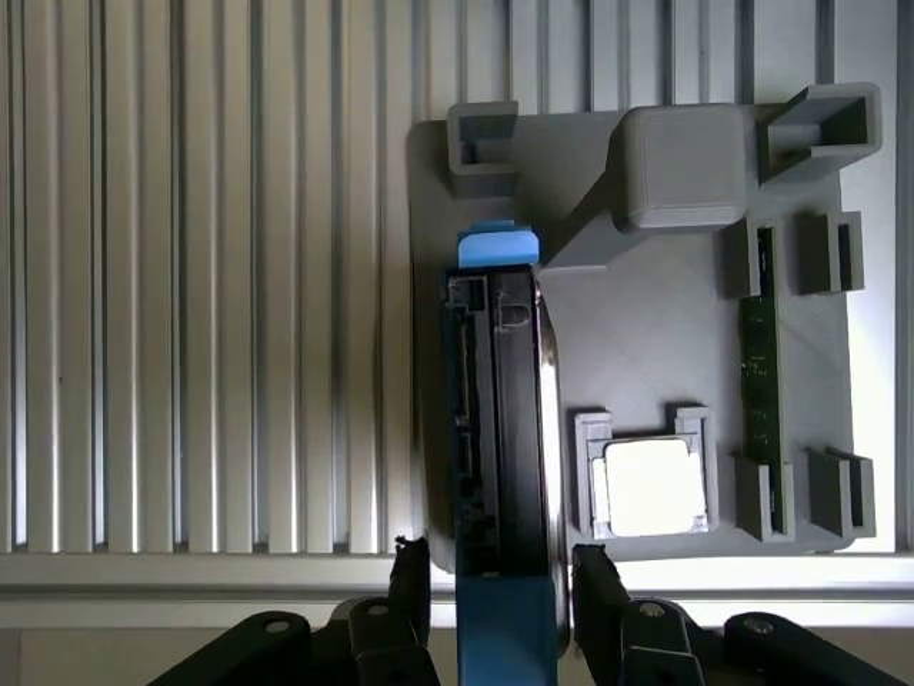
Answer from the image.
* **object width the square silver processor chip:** 5.0 centimeters
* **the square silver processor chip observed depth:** 25.2 centimeters
